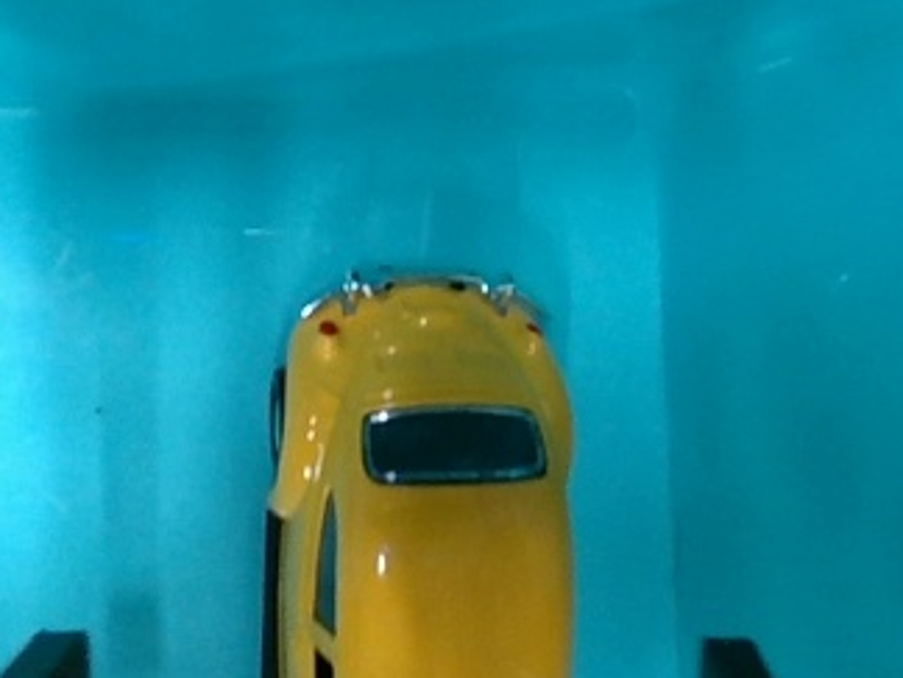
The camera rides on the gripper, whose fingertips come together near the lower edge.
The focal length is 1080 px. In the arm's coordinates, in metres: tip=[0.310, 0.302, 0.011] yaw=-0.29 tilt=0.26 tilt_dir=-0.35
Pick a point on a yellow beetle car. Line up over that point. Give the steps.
Yellow beetle car: at (416, 654)
Going straight down, the gripper lands at: (398, 663)
Error right in the image ≈ -0.002 m
Error up in the image ≈ 0.012 m
Image right, in the arm's axes = (cos(yaw), sin(yaw)) = (cos(-0.29), sin(-0.29)) = (0.958, -0.286)
Image up, in the arm's axes = (-sin(yaw), cos(yaw)) = (0.286, 0.958)
Move = error right · image right + error up · image up = -0.002 · (0.958, -0.286) + 0.012 · (0.286, 0.958) = (0.002, 0.012) m
New position = tip + move = (0.310, 0.302) + (0.002, 0.012) = (0.312, 0.314) m
Distance to move = √(0.002² + 0.012²) = 0.012 m
Lined up to begin with (within 0.02 m)? 0.012 < 0.02, so yes
